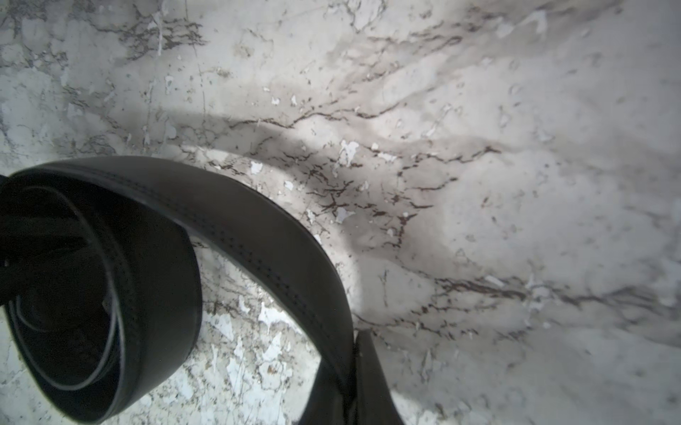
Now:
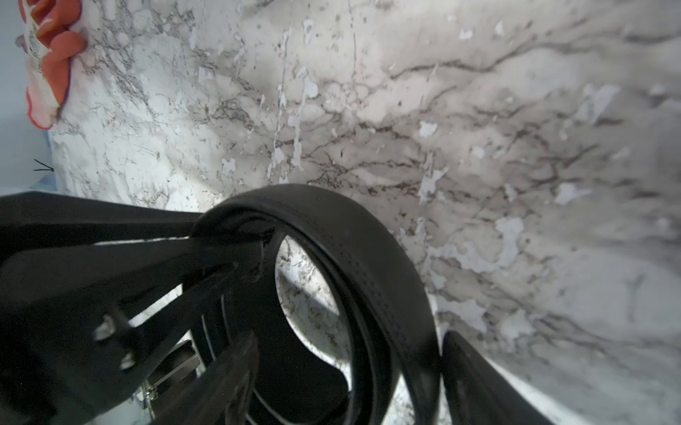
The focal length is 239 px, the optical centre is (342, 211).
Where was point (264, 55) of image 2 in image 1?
[132, 100]
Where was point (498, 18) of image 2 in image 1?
[292, 93]
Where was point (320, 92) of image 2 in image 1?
[178, 134]
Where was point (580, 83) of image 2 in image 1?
[339, 139]
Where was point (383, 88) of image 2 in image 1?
[224, 134]
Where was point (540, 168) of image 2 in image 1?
[325, 197]
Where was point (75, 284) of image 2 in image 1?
out of view
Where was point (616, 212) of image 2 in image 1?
[368, 227]
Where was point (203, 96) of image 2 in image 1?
[70, 130]
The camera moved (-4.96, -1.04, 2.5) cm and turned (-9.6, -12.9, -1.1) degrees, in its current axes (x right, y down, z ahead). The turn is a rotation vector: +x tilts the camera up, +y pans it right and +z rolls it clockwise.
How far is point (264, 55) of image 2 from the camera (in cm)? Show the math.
In image 1: (132, 100)
Lens distortion: small, but non-square pixels can throw off triangulation
Depth by eye ≈ 13.3 cm
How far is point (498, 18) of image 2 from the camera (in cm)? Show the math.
In image 1: (292, 93)
Lens distortion: small, but non-square pixels can throw off triangulation
Depth by eye ≈ 7.9 cm
